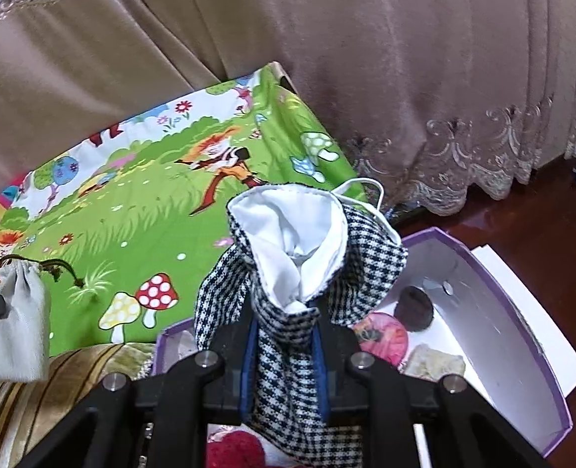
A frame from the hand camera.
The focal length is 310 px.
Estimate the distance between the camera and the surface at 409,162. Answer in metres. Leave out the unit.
0.839
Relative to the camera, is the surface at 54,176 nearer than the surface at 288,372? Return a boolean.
False
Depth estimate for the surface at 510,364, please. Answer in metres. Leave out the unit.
0.203
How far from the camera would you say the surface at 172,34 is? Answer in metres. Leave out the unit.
0.555
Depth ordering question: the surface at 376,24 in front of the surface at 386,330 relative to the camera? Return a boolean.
False
